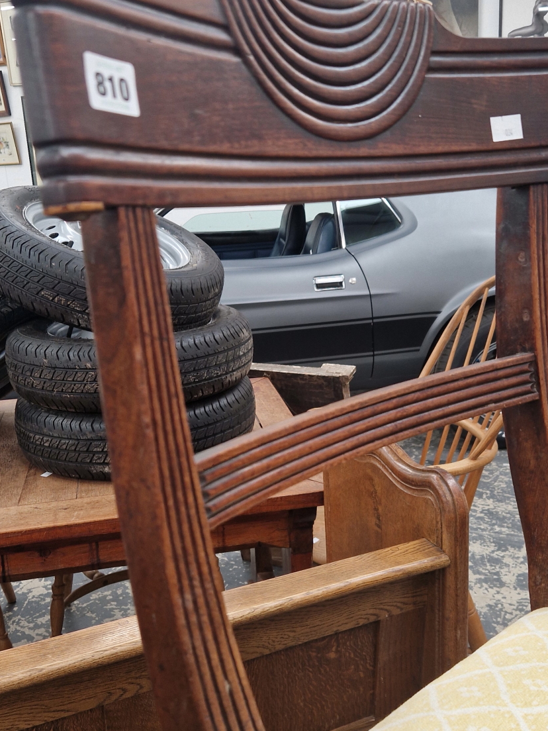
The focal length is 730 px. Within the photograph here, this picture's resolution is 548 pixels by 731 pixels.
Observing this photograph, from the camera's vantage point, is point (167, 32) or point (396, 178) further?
point (396, 178)

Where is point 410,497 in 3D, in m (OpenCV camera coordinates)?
(0.19, 0.18, 1.01)

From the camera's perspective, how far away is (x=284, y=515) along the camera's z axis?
4.75ft

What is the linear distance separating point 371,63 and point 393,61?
2cm

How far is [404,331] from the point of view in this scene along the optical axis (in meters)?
2.98

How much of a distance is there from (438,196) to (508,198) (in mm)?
2454

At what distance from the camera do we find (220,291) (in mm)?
1660

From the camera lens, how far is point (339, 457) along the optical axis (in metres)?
0.61

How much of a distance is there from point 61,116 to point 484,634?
144 cm

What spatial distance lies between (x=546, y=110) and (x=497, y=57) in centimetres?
7

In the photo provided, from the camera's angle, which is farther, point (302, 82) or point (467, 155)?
point (467, 155)

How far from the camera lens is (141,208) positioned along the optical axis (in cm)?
46

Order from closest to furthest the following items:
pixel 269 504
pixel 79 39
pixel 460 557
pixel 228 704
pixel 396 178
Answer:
pixel 79 39
pixel 228 704
pixel 396 178
pixel 460 557
pixel 269 504

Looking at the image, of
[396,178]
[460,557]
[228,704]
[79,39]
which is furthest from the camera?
[460,557]

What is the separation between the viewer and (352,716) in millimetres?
1023

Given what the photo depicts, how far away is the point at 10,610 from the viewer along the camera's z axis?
7.19 feet

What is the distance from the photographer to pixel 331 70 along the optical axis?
0.55 metres

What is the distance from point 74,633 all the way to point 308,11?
682 millimetres

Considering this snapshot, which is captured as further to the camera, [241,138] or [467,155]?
[467,155]

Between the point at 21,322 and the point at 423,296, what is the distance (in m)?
1.74

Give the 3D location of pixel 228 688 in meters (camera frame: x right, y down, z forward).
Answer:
(-0.03, 0.22, 0.50)

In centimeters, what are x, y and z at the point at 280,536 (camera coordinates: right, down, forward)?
(2, 34, 146)

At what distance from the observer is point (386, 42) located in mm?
578
